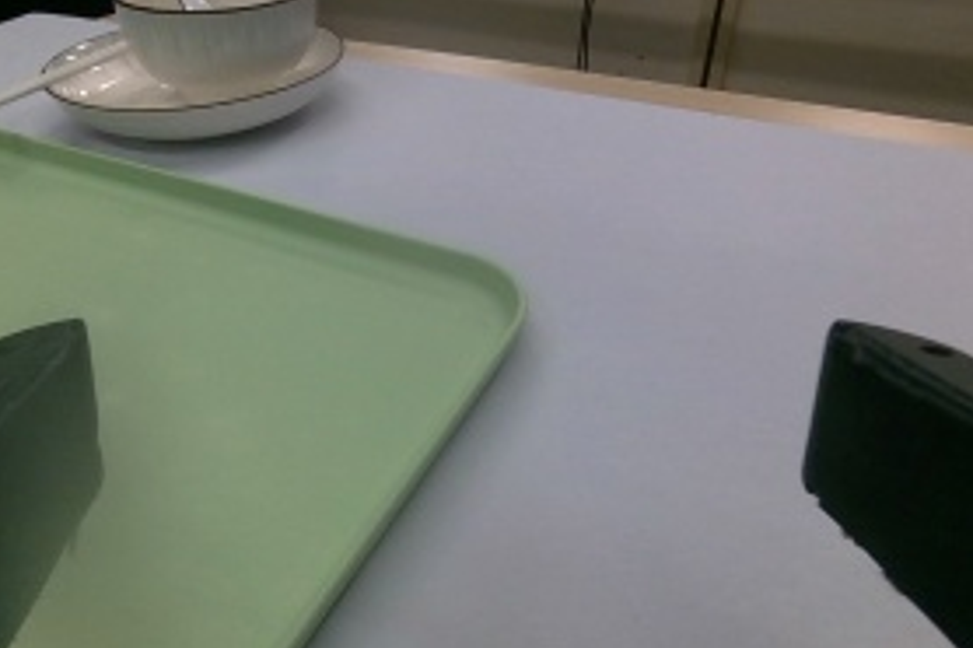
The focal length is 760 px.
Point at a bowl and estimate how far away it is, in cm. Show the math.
Position in the image: (229, 47)
Edges: (125, 36), (314, 20)
Span in the image = sqrt((314 - 125)**2 + (36 - 20)**2) = 190 px
Actual span ~ 10.2 cm
Depth = focal length * actual span / span in the image = 760 * 10.2 / 190 = 40.8 cm
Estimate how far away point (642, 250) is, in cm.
31.7
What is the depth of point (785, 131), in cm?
40.8
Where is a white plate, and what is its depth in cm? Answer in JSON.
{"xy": [197, 117], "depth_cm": 39.4}
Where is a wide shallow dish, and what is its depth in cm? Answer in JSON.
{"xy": [306, 334], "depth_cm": 27.3}
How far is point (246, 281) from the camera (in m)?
0.301
